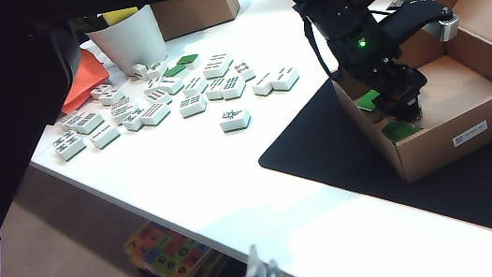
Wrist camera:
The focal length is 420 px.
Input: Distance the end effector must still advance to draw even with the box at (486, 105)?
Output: 12.9 in
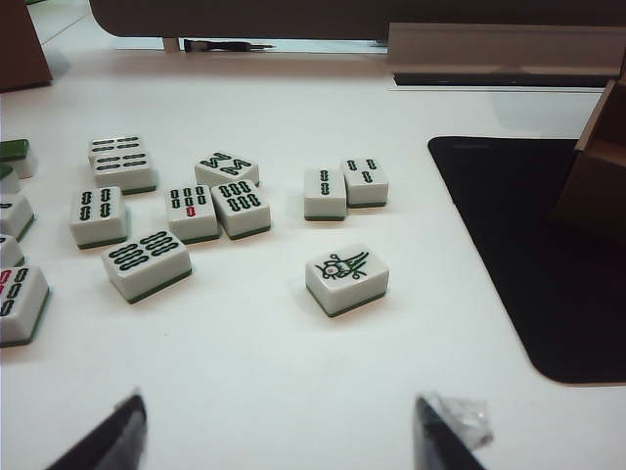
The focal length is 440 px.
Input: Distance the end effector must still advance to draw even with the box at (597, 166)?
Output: 9.1 in
